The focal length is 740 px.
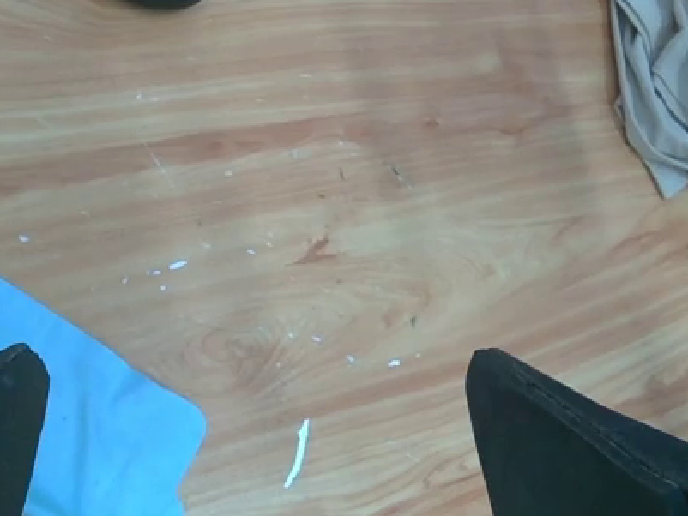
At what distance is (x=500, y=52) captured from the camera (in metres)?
0.475

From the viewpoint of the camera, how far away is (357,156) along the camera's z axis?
0.406 metres

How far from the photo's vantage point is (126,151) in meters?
0.340

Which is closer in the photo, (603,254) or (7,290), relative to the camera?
(7,290)

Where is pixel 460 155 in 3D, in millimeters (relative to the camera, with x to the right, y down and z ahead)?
(66, -60, 443)

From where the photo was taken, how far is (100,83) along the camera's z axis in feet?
1.114

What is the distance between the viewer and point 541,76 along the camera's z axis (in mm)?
489

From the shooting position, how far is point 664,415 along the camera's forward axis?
484 millimetres

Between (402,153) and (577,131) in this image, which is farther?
(577,131)

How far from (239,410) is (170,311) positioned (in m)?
0.057

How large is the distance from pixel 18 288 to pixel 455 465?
240 mm

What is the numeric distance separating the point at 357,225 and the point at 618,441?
302 mm

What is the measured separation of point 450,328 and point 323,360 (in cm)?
8.2

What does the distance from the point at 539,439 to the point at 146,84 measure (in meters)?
0.290

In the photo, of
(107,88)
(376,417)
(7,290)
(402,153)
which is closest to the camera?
(7,290)

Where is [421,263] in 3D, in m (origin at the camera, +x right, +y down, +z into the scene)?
(0.040, 0.003, 0.413)

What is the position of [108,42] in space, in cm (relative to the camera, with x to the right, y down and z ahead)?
(-11.3, -10.4, 34.6)

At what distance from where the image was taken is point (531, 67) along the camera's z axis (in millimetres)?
485

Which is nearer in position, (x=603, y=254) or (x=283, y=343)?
(x=283, y=343)

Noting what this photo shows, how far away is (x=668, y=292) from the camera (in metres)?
0.508

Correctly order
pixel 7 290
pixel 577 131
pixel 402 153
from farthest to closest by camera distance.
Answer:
1. pixel 577 131
2. pixel 402 153
3. pixel 7 290

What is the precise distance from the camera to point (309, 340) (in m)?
0.369

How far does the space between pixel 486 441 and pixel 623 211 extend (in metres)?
0.398
